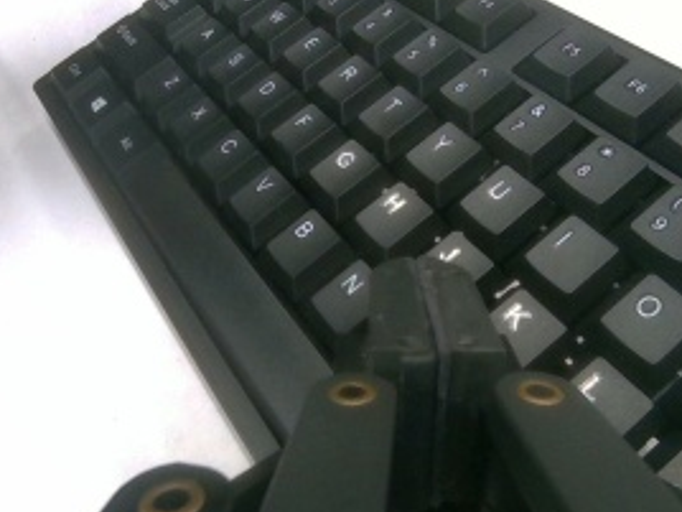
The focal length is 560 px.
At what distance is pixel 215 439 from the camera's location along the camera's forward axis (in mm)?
130

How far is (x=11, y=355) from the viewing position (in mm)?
158

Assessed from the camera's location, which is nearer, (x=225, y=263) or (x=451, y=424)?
(x=451, y=424)

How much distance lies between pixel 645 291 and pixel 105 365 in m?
0.130

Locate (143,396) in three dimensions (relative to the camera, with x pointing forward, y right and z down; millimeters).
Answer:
(141, -49, 35)

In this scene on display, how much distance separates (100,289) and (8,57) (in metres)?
0.138

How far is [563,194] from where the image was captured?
116 mm

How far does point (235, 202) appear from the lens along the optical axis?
5.46 inches

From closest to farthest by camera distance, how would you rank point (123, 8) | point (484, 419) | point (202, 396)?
point (484, 419) → point (202, 396) → point (123, 8)

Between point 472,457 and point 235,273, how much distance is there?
74 millimetres

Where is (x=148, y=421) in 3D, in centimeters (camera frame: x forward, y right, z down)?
(13.7, -4.7, 4.1)

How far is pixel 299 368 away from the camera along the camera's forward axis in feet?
0.372

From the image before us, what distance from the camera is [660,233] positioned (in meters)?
0.103

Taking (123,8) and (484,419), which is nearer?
(484,419)

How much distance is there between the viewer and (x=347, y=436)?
60 millimetres

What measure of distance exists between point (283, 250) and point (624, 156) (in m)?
0.076

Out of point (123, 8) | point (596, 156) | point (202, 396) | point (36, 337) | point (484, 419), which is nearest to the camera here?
point (484, 419)

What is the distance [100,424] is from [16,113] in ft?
0.452

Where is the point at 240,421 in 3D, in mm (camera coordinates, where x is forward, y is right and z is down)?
(116, -21, 35)

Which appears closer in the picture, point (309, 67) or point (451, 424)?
point (451, 424)

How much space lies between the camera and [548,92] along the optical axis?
0.133 meters

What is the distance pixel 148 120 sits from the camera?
0.560ft

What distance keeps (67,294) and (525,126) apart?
0.134 meters
